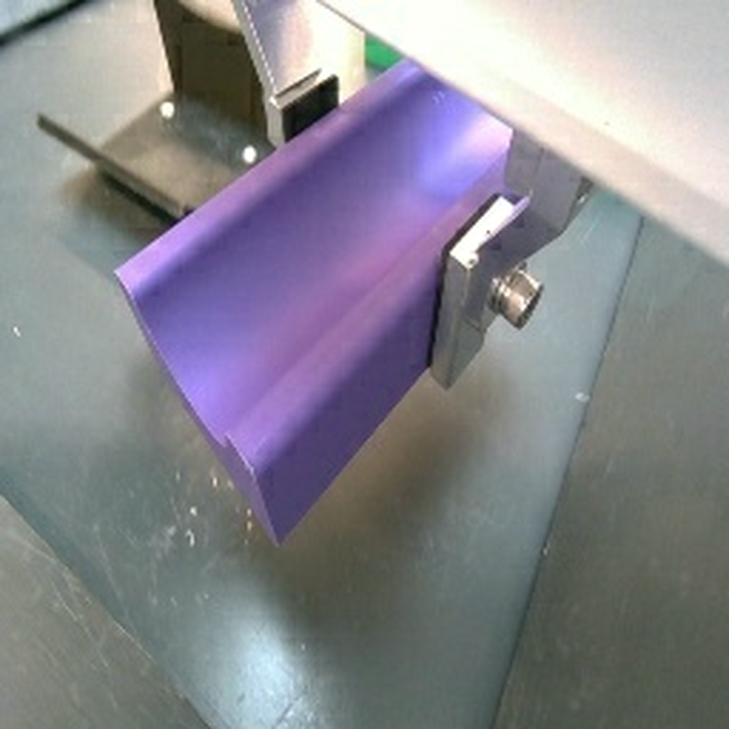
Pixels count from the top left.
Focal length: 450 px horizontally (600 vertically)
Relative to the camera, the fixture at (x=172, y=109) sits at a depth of 0.31 meters.
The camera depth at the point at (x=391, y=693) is 0.16 meters.
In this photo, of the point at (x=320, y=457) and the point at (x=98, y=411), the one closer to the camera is the point at (x=320, y=457).
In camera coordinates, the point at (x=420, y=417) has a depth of 0.21 meters.
